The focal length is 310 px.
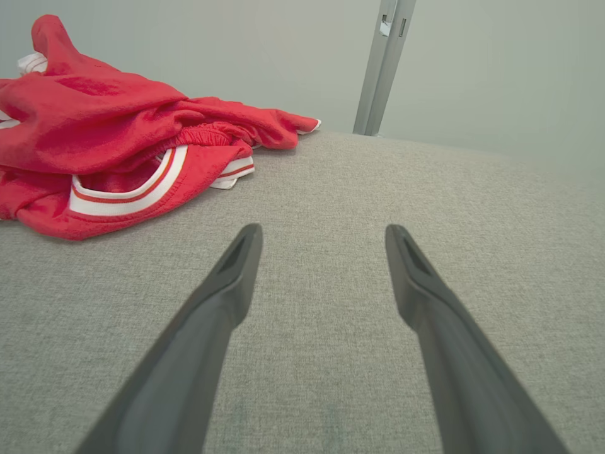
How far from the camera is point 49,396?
15.6 cm

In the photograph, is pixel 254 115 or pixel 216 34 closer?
pixel 254 115

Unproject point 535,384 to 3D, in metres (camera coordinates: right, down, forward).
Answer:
(0.147, 0.099, 0.185)

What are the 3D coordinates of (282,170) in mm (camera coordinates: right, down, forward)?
(-21, -60, 325)

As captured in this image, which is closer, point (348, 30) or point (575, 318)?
point (575, 318)

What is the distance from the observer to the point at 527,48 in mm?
653

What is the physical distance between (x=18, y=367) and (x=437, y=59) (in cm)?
82.6

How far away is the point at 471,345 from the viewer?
64 mm

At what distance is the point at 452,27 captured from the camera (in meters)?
0.630

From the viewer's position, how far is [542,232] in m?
0.294

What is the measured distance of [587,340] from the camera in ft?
0.684

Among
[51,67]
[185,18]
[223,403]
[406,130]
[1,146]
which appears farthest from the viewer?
[406,130]

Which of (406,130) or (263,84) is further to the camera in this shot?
(406,130)

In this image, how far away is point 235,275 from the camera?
3.22 inches

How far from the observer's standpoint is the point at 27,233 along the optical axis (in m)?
0.225

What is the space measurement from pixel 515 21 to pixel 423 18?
20.7cm

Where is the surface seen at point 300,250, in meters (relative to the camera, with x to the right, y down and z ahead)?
(-0.001, 0.018, 0.240)

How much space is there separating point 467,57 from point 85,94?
75.6 cm

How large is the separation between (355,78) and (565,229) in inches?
21.20

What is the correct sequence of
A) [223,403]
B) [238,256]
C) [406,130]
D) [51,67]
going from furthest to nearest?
1. [406,130]
2. [51,67]
3. [223,403]
4. [238,256]

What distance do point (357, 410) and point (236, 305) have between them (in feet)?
0.413

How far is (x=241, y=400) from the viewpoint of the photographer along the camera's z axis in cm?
16.5

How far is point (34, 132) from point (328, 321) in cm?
23.7
